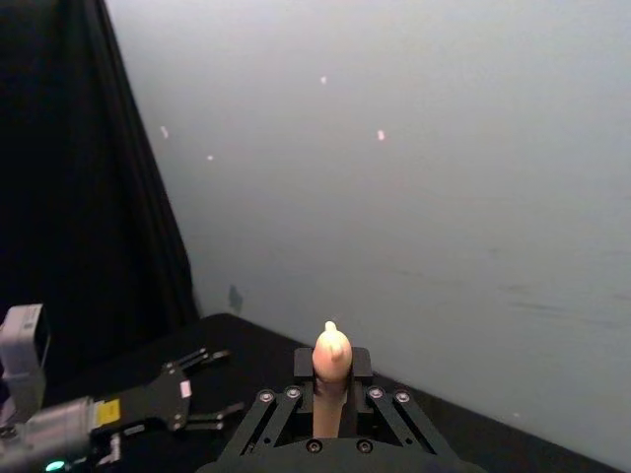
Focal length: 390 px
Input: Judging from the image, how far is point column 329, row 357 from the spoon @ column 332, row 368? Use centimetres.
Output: 0.4 centimetres
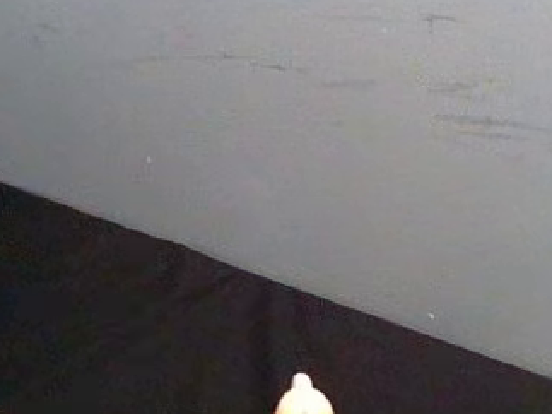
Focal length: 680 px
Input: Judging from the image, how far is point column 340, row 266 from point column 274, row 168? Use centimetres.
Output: 9.2 centimetres
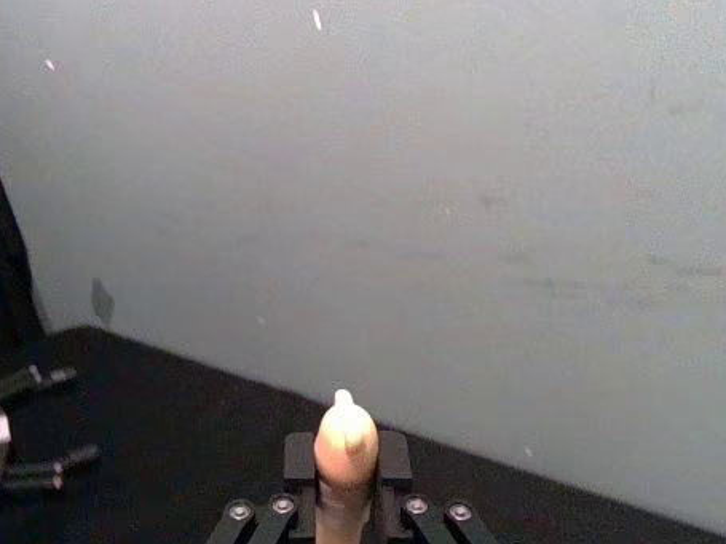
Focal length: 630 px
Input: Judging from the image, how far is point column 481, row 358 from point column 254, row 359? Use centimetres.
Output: 28.3 centimetres
